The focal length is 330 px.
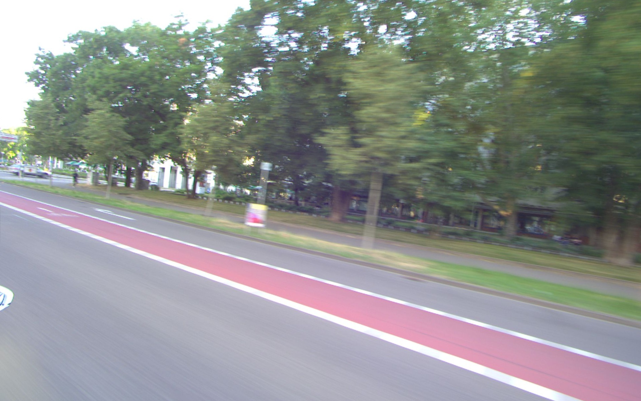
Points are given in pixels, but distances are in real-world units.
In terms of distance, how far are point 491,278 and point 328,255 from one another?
4793 millimetres

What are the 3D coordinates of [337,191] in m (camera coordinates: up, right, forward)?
(1.04, 0.94, 20.41)

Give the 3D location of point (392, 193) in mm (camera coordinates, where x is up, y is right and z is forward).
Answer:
(745, 3524, 16385)

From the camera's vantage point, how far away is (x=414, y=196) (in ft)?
51.9

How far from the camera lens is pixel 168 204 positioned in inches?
987

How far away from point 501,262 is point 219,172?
13.4 m

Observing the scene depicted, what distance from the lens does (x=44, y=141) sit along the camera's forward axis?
2720cm

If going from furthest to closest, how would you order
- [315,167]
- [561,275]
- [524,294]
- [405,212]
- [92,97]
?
1. [405,212]
2. [92,97]
3. [315,167]
4. [561,275]
5. [524,294]

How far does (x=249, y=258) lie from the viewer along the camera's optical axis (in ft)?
28.3

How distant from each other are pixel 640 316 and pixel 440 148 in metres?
8.43

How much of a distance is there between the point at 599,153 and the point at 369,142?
8.93 meters

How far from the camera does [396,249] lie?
45.8ft

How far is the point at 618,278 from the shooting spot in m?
11.4

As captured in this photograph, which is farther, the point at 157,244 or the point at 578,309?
the point at 157,244

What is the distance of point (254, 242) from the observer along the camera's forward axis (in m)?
12.4

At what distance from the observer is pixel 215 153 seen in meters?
15.7

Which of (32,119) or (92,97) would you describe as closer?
(92,97)

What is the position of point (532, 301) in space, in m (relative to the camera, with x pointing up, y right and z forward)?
(-2.05, 4.87, 7.62)

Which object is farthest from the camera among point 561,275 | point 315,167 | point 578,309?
point 315,167

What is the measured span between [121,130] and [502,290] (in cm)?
2361

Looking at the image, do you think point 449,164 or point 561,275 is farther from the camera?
point 449,164

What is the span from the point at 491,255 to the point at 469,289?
641cm

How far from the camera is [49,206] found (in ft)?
49.4
